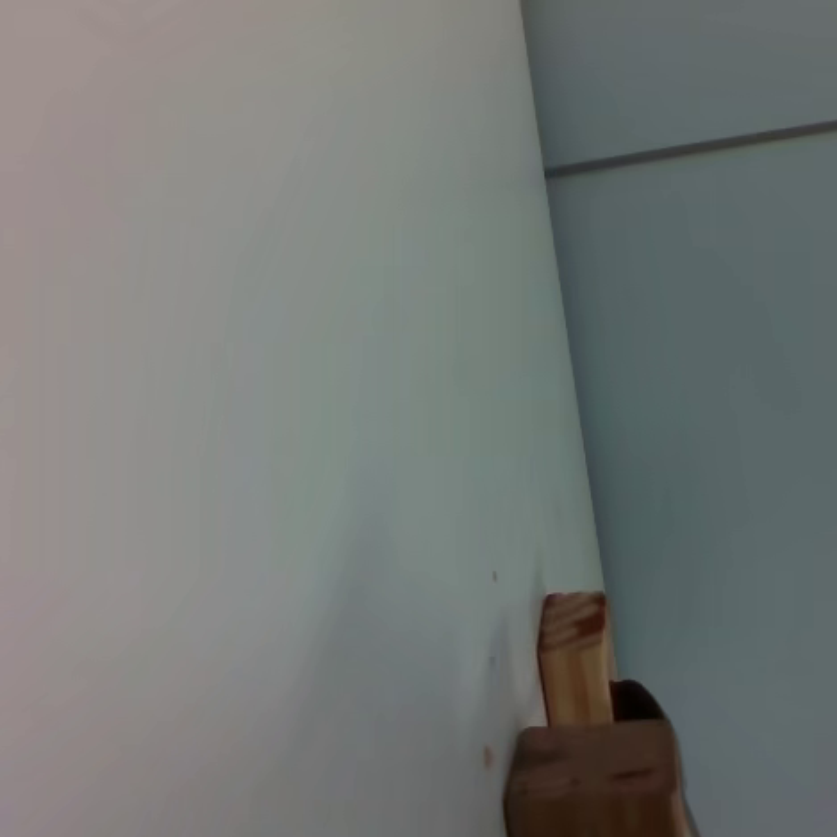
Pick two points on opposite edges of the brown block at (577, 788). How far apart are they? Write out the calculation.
Actual size ≈ 3.1 cm
Edges: (507, 788), (677, 788)
Size in pixels = 677 - 507 = 170 px
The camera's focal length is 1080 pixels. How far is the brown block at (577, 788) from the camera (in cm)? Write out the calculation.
Depth = focal length * actual size / size in pixels = 1080 * 3.1 / 170 = 19.7 cm
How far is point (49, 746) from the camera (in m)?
0.064
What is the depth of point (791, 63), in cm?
43.7
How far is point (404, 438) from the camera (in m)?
0.158
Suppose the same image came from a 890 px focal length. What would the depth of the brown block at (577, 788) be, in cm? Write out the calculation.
Depth = focal length * actual size / size in pixels = 890 * 3.1 / 170 = 16.2 cm
